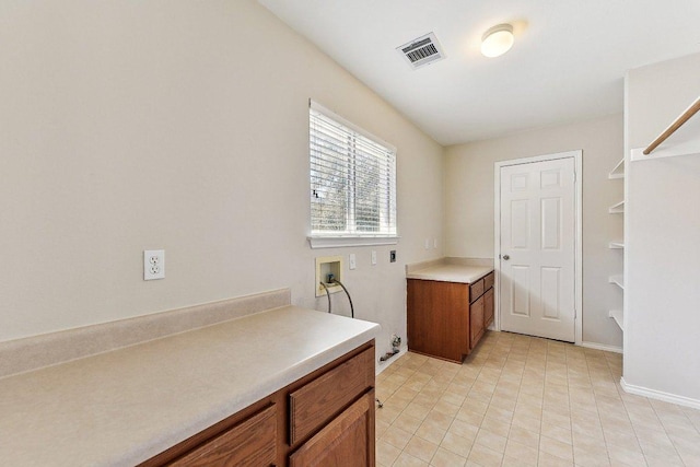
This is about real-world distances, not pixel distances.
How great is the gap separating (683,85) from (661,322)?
166 cm

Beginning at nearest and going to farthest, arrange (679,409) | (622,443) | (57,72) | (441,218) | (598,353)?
(57,72) → (622,443) → (679,409) → (598,353) → (441,218)

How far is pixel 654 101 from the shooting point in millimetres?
2057

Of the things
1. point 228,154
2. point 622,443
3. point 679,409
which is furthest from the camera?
point 679,409

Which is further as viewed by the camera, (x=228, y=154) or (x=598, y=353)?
(x=598, y=353)

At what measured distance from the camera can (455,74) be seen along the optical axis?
2154 mm

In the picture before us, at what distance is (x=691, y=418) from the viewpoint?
182 centimetres

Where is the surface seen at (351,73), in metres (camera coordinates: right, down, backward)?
(0.01, -1.20, -2.13)

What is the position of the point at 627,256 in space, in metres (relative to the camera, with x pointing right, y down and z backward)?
(2.09, 0.17, -2.15)

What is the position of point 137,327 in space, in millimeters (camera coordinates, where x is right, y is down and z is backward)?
(-756, 334, -1012)

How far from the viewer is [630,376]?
214 cm

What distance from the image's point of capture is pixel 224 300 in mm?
1289

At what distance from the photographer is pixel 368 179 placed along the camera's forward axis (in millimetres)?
2309

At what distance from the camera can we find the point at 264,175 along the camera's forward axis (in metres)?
1.48

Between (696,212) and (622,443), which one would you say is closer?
(622,443)

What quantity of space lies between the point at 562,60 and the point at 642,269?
5.28 ft

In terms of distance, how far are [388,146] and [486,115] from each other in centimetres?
115

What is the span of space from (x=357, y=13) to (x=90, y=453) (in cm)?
197

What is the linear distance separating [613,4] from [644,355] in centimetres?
231

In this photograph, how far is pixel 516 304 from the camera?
3.40 m

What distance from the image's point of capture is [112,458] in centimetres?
49

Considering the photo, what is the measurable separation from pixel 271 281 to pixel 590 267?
10.9ft

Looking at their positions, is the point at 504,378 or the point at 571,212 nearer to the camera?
the point at 504,378
